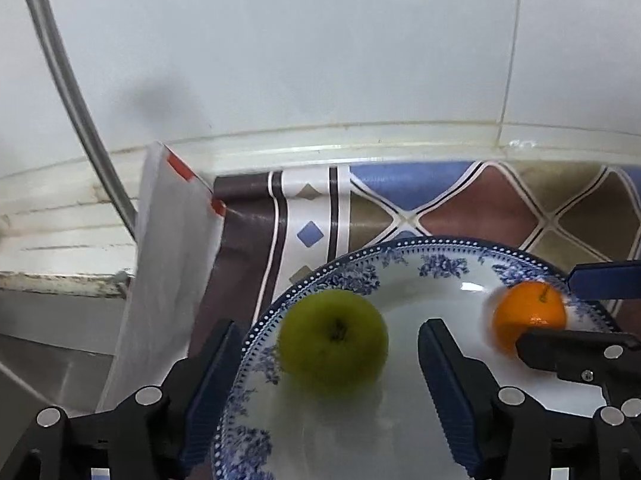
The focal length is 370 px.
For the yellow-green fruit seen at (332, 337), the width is 5 cm.
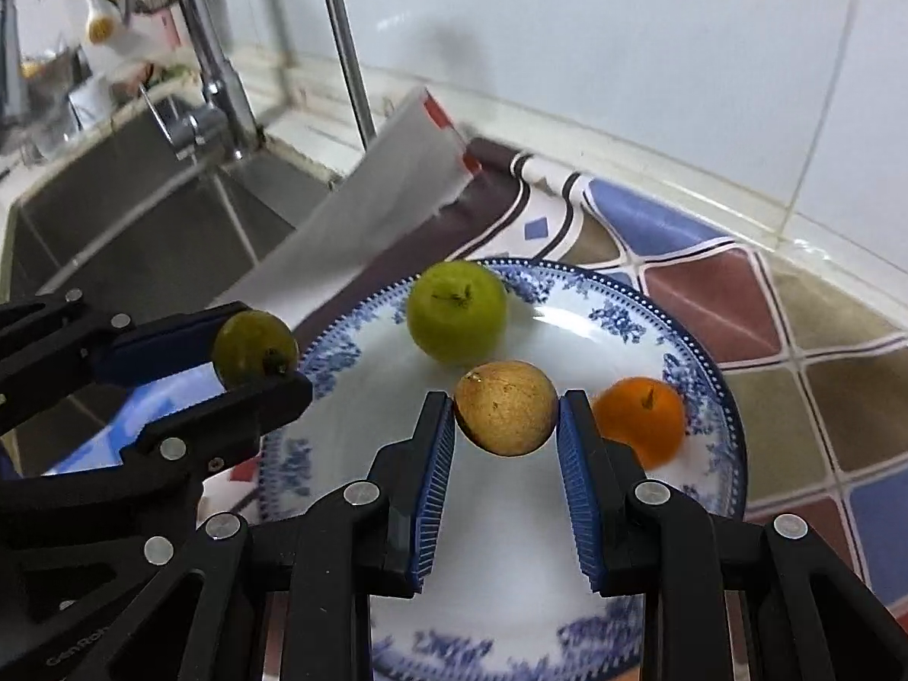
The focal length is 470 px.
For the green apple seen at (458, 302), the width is 5 cm.
